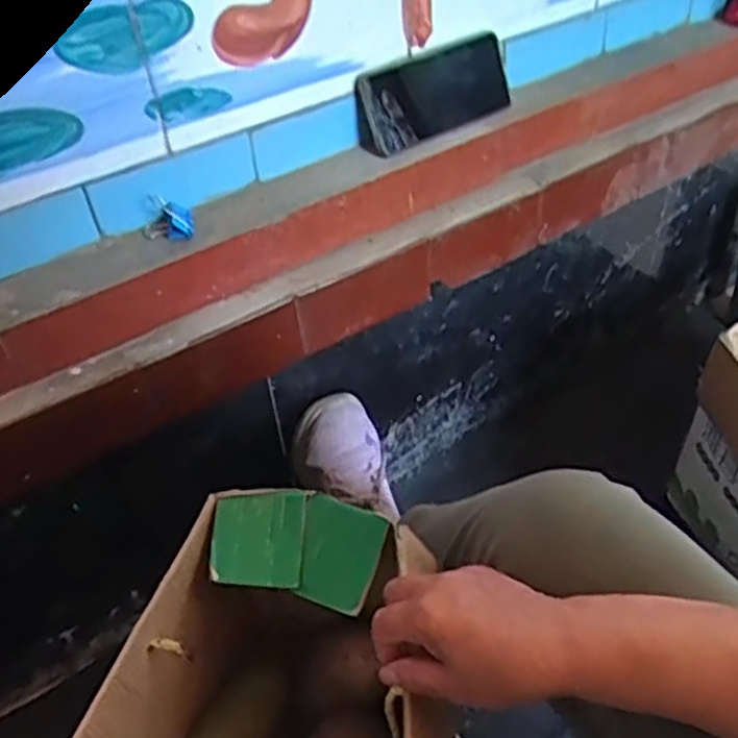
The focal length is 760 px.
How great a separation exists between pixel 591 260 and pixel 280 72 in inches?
18.92

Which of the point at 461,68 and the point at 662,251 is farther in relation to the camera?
the point at 662,251

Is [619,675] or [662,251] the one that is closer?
[619,675]

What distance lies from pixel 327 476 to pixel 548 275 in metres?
0.352

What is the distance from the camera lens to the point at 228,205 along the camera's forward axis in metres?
0.647

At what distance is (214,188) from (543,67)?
350 mm

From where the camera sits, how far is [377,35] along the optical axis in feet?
2.106

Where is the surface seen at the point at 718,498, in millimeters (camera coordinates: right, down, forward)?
(380, 141, 828)

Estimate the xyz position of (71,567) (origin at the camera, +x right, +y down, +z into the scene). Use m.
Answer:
(-0.308, 0.205, 0.789)

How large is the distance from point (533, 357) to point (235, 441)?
1.365ft

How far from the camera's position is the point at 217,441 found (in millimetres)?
808

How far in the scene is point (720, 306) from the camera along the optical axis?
1.137 m

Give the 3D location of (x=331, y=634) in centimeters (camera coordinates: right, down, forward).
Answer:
(-2.9, 20.8, 59.8)

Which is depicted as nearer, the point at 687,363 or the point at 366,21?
the point at 366,21

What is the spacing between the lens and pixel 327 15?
23.96 inches

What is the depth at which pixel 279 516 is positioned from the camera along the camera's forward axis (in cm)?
55.8

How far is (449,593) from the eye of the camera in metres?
0.429

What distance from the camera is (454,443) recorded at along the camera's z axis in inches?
39.20

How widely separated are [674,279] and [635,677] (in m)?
0.804

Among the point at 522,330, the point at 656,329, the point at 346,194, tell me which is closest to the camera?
the point at 346,194

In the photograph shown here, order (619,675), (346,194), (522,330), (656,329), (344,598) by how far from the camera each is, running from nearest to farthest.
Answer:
1. (619,675)
2. (344,598)
3. (346,194)
4. (522,330)
5. (656,329)

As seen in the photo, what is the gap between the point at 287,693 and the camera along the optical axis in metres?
0.619

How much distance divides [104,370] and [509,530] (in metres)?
0.343
